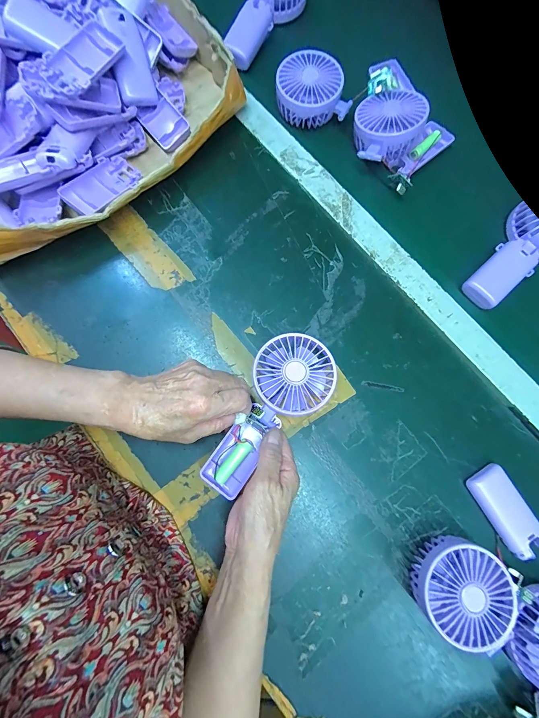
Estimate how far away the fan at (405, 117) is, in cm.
39.3
